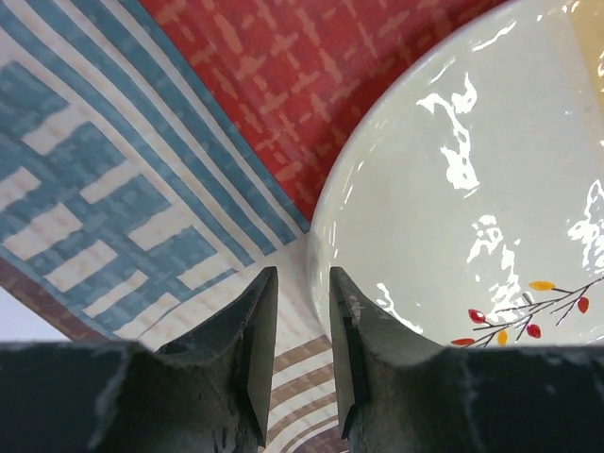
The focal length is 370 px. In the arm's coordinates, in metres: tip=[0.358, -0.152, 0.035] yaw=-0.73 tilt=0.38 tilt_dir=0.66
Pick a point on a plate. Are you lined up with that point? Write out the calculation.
Plate: pixel (460, 211)
Going straight down, the gripper lands at: (304, 259)
Gap right in the picture ~ 0.071 m
Gap up in the picture ~ 0.018 m
Picture right, in the arm's axes = (cos(yaw), sin(yaw)) = (cos(-0.73), sin(-0.73)) = (0.745, -0.667)
Picture up, in the arm's axes = (-sin(yaw), cos(yaw)) = (0.667, 0.745)
Move = gap right * picture right + gap up * picture up = 0.071 * (0.745, -0.667) + 0.018 * (0.667, 0.745) = (0.065, -0.034) m
New position = tip + move = (0.358, -0.152) + (0.065, -0.034) = (0.423, -0.186) m
Length of the move = sqrt(0.065**2 + (-0.034)**2) = 0.073 m
Lined up (within 0.02 m)? 0.073 >= 0.02, so no
